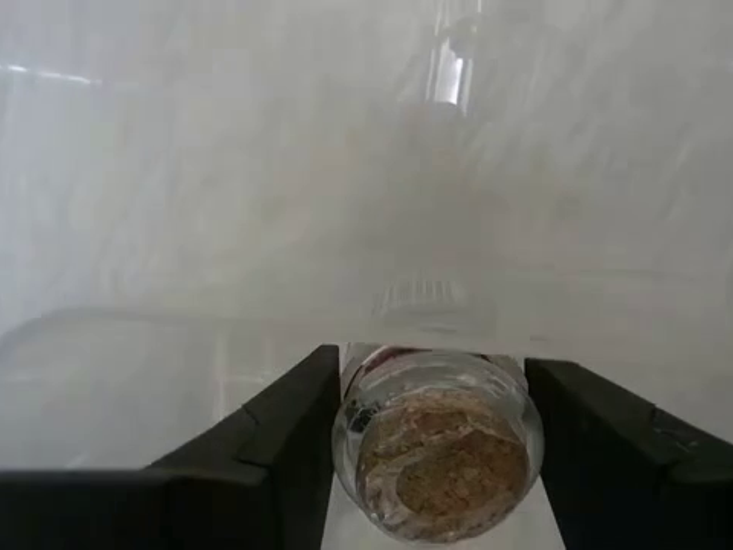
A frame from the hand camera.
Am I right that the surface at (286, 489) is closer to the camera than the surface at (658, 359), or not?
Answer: Yes.
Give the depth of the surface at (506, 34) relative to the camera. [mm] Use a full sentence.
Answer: The distance from the camera to the surface at (506, 34) comes out to 130 millimeters.
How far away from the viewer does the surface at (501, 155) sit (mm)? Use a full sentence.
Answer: The camera sees the surface at (501, 155) at a depth of 138 millimeters.
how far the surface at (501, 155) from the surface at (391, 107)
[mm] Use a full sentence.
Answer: A straight line from the surface at (501, 155) to the surface at (391, 107) would be 33 millimeters long.
